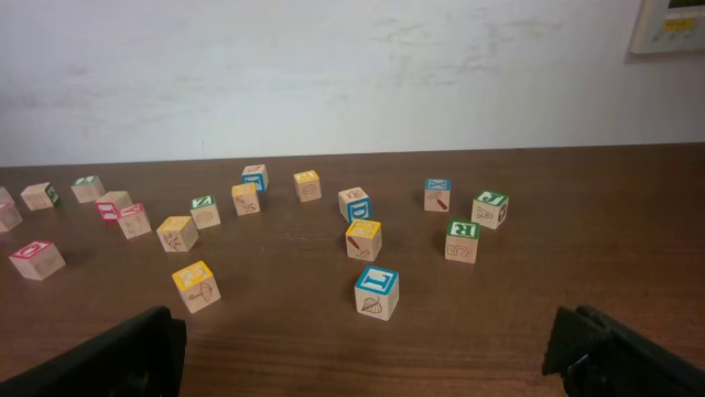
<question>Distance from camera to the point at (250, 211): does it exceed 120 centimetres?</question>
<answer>no</answer>
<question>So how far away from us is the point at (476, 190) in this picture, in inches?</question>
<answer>20.0 inches</answer>
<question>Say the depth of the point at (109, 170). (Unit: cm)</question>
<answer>68.4 centimetres</answer>
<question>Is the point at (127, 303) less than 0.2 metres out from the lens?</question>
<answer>no</answer>
